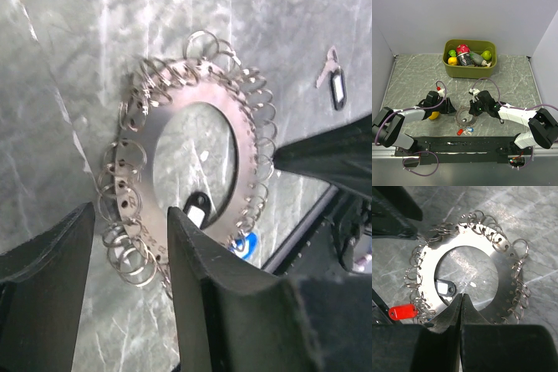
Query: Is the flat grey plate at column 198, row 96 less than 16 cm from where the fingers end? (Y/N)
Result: Y
